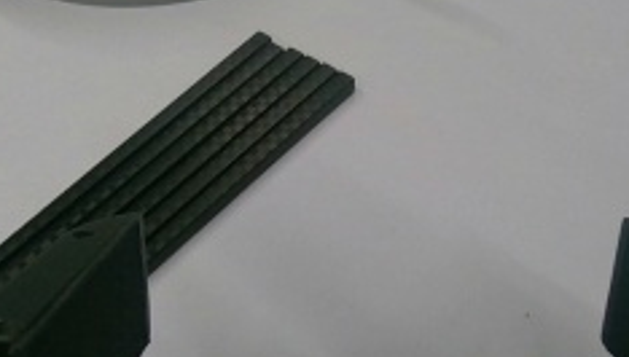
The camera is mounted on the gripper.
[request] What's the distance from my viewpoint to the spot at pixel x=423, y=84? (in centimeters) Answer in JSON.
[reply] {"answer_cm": 18.8}
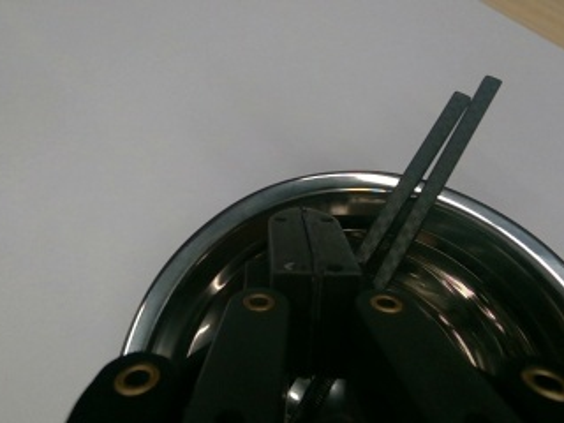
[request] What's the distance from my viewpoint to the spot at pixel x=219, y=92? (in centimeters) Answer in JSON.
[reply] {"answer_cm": 21.8}
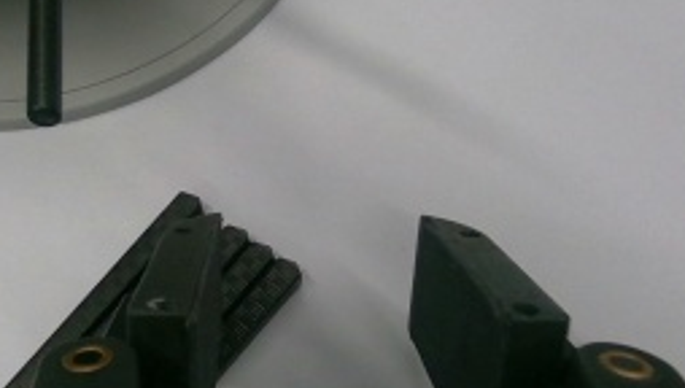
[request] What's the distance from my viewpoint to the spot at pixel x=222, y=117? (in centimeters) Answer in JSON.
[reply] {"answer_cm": 14.0}
